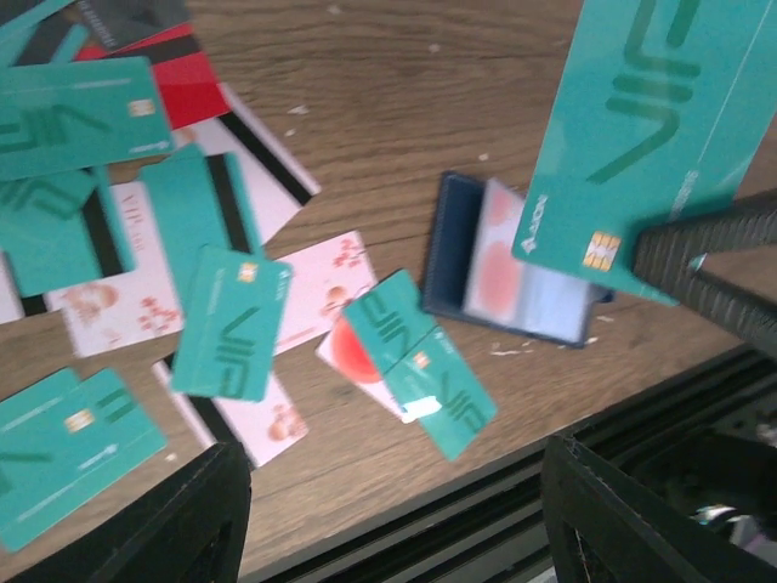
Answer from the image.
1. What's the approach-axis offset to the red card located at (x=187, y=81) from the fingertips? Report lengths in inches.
Only counting the approach direction, the red card located at (x=187, y=81) is forward of the fingertip plane by 9.0 inches.
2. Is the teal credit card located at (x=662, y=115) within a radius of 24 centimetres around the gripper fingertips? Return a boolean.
True
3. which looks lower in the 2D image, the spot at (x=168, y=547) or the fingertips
In the 2D image, the spot at (x=168, y=547) appears lower than the fingertips.
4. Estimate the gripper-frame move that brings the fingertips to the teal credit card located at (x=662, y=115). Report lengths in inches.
Using the gripper's own axes, the move from the fingertips to the teal credit card located at (x=662, y=115) is 2.9 inches right, 2.4 inches up and 2.6 inches forward.
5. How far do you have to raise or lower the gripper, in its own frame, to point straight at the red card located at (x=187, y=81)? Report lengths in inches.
The up/down move of the end effector in its own frame that lines it up with the red card located at (x=187, y=81) is 2.7 inches up.
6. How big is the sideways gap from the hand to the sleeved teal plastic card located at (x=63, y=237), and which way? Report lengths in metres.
The TCP must translate sideways to align with the sleeved teal plastic card located at (x=63, y=237), by 0.173 metres left.
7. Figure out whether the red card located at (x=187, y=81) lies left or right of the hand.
The red card located at (x=187, y=81) lies to the gripper's left.
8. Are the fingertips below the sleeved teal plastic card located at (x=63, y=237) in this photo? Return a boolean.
True.
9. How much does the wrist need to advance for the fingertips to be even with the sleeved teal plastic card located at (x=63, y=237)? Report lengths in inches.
The remaining forward travel before the fingers are even with the sleeved teal plastic card located at (x=63, y=237) is 6.5 inches.
